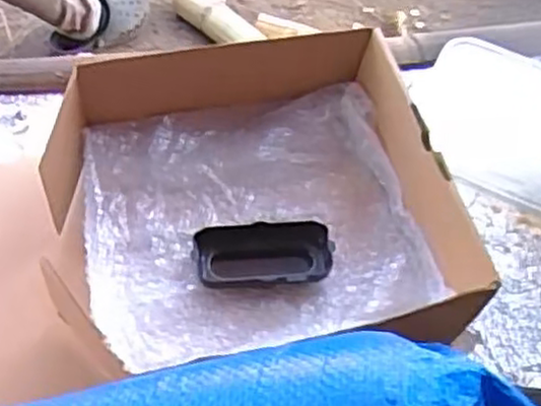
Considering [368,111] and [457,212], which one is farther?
[368,111]

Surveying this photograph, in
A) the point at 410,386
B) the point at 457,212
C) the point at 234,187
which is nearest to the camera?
the point at 410,386

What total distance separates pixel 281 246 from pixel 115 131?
0.575 feet

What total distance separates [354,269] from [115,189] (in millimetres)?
211

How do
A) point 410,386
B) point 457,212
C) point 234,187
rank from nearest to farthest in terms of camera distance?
point 410,386 → point 457,212 → point 234,187

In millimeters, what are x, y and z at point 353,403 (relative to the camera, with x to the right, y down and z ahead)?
(35, 84, 310)

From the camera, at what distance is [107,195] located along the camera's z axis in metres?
0.611

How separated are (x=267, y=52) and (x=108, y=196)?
0.181 meters

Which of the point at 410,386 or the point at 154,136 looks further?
the point at 154,136

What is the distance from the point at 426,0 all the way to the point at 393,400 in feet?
5.699

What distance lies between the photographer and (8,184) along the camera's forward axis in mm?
642

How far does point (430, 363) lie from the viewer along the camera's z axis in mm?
321

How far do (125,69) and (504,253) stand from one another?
1.179ft

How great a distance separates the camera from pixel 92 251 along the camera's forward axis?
0.563 meters

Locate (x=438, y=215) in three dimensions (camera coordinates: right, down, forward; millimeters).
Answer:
(135, 10, 590)

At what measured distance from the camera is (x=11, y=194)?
642 mm

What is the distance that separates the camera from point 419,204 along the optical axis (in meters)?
0.608

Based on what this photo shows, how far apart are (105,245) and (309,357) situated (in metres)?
0.285

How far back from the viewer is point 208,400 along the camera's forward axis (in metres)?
0.336

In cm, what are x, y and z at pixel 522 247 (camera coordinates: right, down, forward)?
(22.0, 3.9, 64.8)

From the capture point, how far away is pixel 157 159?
2.066ft

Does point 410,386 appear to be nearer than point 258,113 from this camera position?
Yes

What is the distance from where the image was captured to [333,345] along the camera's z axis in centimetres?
35.6
